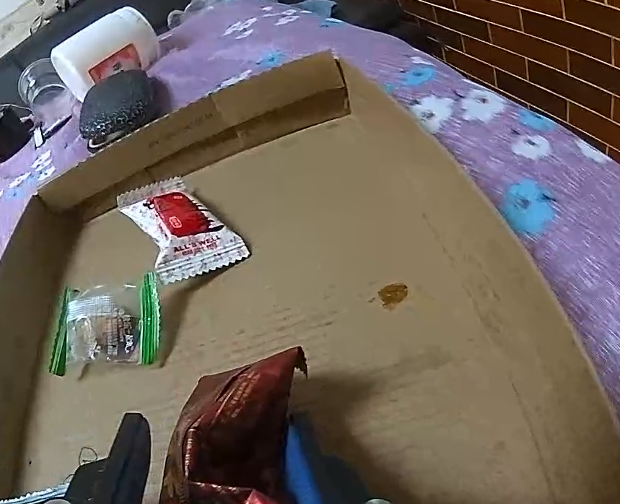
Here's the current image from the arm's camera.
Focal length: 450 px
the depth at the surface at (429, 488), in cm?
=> 10.6 centimeters.
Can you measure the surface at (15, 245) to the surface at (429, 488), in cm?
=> 23.7 centimeters.
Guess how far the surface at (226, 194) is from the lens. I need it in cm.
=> 22.9 centimeters.
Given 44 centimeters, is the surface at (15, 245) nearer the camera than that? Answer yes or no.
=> Yes.
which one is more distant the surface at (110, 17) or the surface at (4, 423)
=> The surface at (110, 17).
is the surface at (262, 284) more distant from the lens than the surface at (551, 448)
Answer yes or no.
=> Yes.
